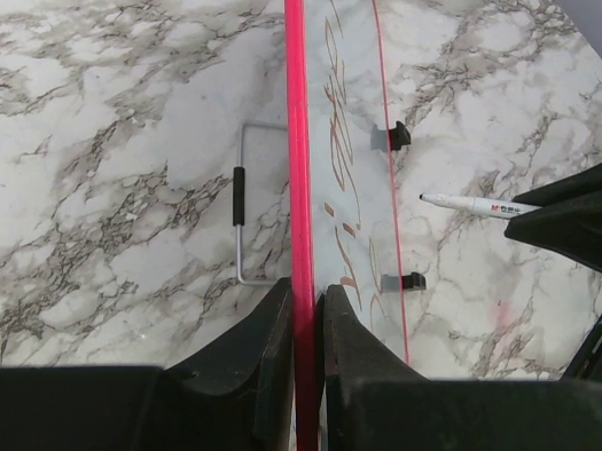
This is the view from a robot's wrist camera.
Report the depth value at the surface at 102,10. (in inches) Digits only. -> 16.3
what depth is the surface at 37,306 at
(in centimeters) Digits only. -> 33.6
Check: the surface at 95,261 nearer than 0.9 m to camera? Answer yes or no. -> Yes.
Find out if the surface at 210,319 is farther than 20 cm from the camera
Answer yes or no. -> Yes.
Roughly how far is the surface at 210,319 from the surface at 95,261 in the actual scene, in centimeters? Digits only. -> 10.0
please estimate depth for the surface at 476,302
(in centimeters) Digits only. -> 45.1
